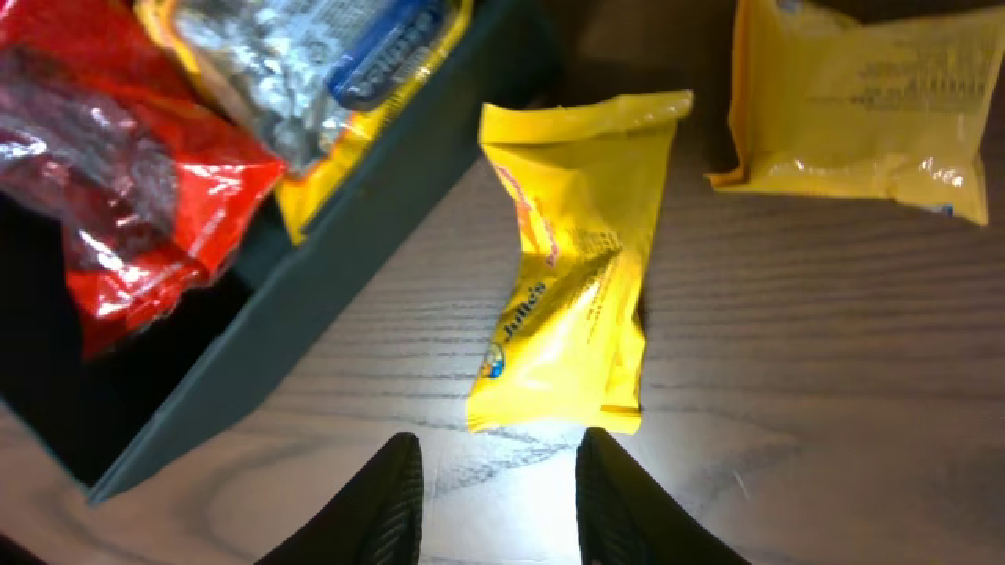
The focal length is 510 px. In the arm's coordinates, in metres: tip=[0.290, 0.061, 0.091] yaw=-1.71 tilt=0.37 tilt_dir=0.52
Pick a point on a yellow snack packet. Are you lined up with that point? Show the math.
Yellow snack packet: pixel (263, 52)
Where the gripper would land: (549, 358)
Offset right in the image ≈ -0.098 m
Offset up in the image ≈ 0.099 m
Image right, in the arm's axes = (cos(yaw), sin(yaw)) = (cos(-1.71), sin(-1.71)) = (-0.139, -0.990)
Image up, in the arm's axes = (-sin(yaw), cos(yaw)) = (0.990, -0.139)
Move = offset right × image right + offset up × image up = -0.098 × (-0.139, -0.990) + 0.099 × (0.990, -0.139) = (0.112, 0.083) m
Target = tip + move = (0.290, 0.061) + (0.112, 0.083) = (0.402, 0.144) m
Distance to move = √(0.112² + 0.083²) = 0.139 m
Lined up (within 0.02 m)? 0.139 ≥ 0.02, so no
